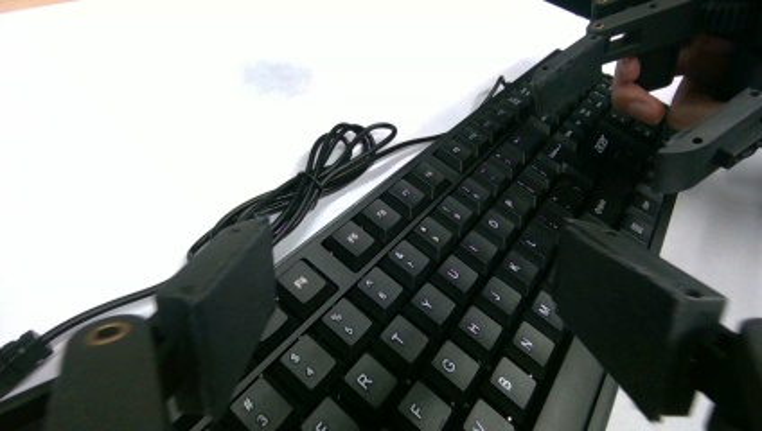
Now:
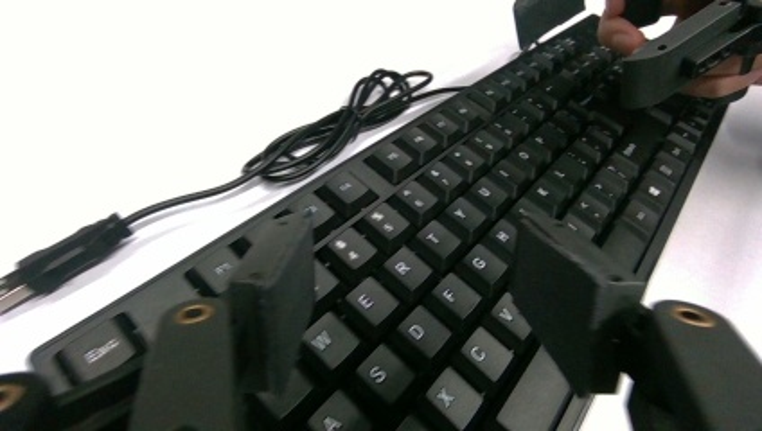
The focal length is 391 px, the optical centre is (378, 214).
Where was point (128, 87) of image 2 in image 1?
[58, 156]
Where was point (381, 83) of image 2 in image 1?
[343, 139]
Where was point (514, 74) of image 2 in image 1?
[481, 126]
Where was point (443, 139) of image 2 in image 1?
[408, 211]
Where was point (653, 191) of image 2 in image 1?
hidden
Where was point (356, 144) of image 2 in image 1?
[316, 214]
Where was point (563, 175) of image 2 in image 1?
[534, 244]
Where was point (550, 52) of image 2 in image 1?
[517, 98]
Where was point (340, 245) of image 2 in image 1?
[294, 358]
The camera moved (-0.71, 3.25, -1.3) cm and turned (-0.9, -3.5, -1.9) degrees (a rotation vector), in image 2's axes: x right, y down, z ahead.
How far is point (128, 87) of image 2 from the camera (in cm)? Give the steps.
Match in image 1: (58, 156)
Lens distortion: small
With the camera's turn undone = (58, 156) rotated by (0.9, 3.5, 1.9) degrees = (97, 143)
Shift in y = 143 − 87 = 56 px
Pixels from centre = 143 − 214 = -71 px
Depth = (focal length × move down − pixels from centre × move ahead) ÷ shift = (391 × 3.25 − (-71) × (-1.3)) ÷ 56 = (1270.75 − 92.3) ÷ 56 = 1178.45 ÷ 56 = 21.0 cm
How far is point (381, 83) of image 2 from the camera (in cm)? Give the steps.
Match in image 1: (343, 139)
Lens distortion: small
With the camera's turn undone = (343, 139) rotated by (0.9, 3.5, 1.9) degrees = (370, 132)
Shift in y = 132 − 83 = 49 px
Pixels from centre = 132 − 214 = -82 px
Depth = (focal length × move down − pixels from centre × move ahead) ÷ shift = (391 × 3.25 − (-82) × (-1.3)) ÷ 49 = (1270.75 − 106.6) ÷ 49 = 1164.15 ÷ 49 = 23.8 cm
